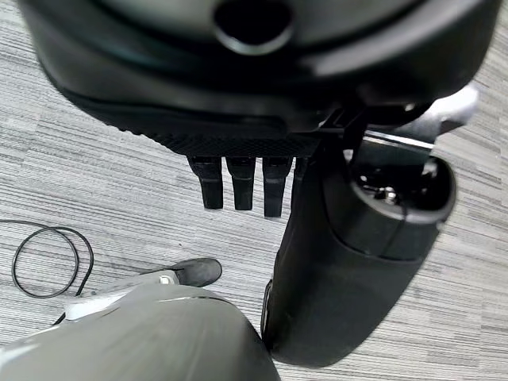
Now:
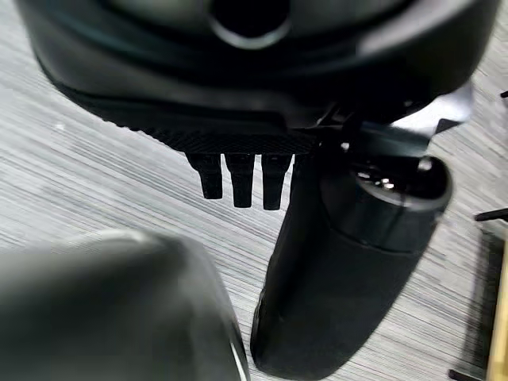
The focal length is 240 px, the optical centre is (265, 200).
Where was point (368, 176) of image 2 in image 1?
on the gripper
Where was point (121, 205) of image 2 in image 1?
hidden
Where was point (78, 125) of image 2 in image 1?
hidden
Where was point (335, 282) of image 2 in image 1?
on the gripper
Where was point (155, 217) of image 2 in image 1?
hidden
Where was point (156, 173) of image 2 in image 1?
hidden
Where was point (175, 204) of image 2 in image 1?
hidden
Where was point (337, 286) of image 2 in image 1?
on the gripper
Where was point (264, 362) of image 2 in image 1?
on the gripper
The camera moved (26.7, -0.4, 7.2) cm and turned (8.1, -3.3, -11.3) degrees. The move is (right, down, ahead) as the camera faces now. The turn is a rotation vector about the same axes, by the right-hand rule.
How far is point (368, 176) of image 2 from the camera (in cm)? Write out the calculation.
Same point in image 1: it moves with the camera, so can't triangulate
Depth ≈ 5.1 cm
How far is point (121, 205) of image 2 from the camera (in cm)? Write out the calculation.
Same point in image 1: hidden, so can't triangulate
Depth ≈ 48.6 cm
